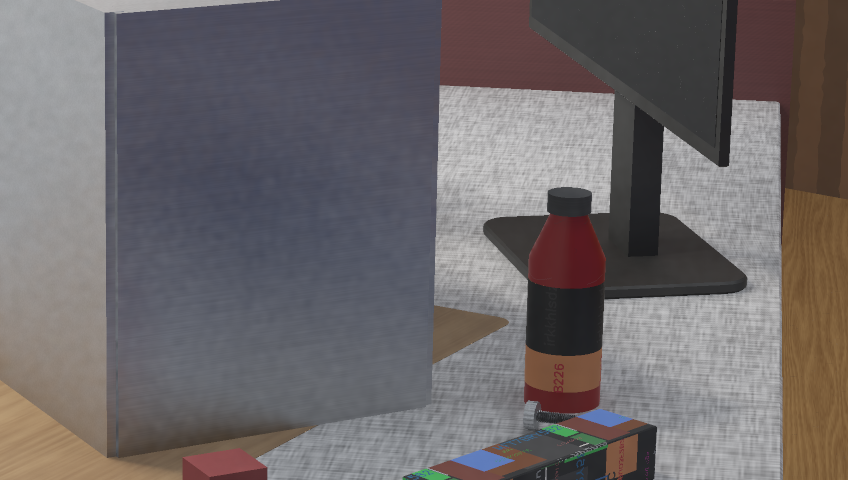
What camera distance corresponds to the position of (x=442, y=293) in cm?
221.7

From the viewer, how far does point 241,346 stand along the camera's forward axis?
6.115ft

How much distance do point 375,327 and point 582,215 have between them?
15.8 centimetres

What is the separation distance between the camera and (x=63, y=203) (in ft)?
6.072

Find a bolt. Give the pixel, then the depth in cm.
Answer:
[539,416], 190.5 cm

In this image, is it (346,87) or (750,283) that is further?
(750,283)

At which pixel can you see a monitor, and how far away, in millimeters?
(654, 89), 2179 millimeters

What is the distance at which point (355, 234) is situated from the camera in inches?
74.32

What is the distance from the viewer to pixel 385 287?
1.910 m

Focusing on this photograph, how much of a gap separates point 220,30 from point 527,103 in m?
1.102

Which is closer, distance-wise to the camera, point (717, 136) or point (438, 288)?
point (717, 136)

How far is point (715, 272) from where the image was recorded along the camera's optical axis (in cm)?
225.7

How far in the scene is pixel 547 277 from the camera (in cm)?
192.4

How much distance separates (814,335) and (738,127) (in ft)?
6.727

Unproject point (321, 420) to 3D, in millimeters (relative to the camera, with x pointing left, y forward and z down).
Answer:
(68, 1910, 121)

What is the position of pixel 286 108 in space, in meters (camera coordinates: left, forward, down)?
(0.088, 1.838, -0.085)

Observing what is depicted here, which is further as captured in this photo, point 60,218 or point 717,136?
point 717,136

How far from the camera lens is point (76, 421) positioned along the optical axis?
187.4 centimetres

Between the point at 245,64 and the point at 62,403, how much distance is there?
0.867ft
